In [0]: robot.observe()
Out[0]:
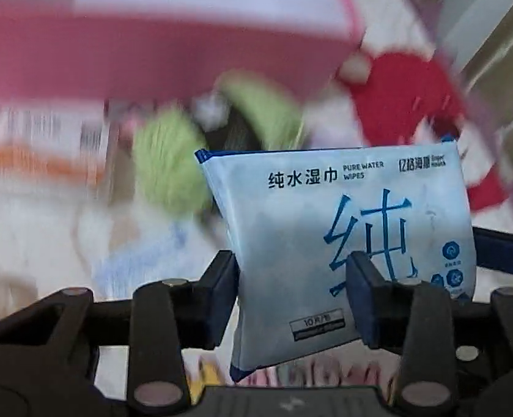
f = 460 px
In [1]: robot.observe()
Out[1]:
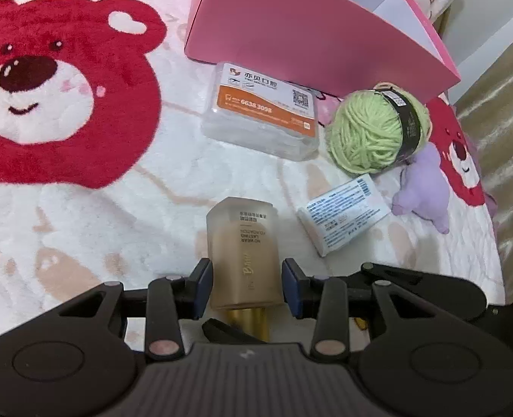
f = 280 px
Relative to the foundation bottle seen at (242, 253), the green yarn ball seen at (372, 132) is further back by 5.2 cm.
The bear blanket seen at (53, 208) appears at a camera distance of 13.4 cm.
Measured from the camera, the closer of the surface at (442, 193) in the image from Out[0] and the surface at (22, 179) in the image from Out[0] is the surface at (442, 193) in the image from Out[0].
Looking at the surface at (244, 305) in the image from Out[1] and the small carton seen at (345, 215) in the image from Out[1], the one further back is the small carton seen at (345, 215) in the image from Out[1].
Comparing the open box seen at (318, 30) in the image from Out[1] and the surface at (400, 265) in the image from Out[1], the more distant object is the surface at (400, 265) in the image from Out[1].
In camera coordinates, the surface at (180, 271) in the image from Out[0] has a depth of 29.1 cm.
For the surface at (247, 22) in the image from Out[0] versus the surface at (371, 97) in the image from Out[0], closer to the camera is the surface at (247, 22) in the image from Out[0].
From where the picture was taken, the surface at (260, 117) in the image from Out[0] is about 30.1 cm away.
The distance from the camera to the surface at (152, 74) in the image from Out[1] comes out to 19.8 cm.
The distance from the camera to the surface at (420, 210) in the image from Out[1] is 26.1 cm.
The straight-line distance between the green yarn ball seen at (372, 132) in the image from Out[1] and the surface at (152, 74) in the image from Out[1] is 17.7 cm.
